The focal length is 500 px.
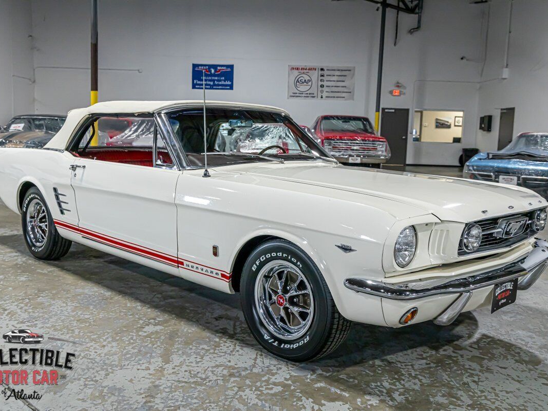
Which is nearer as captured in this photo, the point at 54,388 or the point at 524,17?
the point at 54,388

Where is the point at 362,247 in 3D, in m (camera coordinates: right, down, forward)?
(0.38, 0.18, 2.16)

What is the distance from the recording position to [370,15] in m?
17.6

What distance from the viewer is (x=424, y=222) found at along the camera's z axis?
220cm

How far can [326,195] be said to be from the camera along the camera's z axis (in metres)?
2.42

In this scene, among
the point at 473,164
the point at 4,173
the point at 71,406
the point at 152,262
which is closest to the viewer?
the point at 71,406

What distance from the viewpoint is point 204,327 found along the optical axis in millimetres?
3007

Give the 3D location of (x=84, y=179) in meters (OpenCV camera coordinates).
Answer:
(-1.36, -0.19, 3.59)

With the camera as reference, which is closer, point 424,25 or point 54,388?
point 54,388

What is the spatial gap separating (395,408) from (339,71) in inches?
651

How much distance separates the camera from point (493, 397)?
2.30 m

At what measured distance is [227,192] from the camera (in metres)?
2.73

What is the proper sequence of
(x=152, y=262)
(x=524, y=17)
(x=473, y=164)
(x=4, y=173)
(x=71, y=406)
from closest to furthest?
(x=71, y=406) < (x=152, y=262) < (x=4, y=173) < (x=473, y=164) < (x=524, y=17)

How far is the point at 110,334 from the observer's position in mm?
2845

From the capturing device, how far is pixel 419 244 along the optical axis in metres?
2.24

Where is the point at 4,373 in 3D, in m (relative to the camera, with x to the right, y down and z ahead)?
(-1.27, 0.80, 2.36)

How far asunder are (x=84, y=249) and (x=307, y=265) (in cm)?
311

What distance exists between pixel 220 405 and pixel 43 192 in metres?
2.68

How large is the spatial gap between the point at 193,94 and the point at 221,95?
949 millimetres

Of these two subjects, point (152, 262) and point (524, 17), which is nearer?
point (152, 262)

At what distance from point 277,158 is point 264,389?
1679 mm

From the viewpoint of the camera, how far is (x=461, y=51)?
18042mm

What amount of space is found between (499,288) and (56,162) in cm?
323
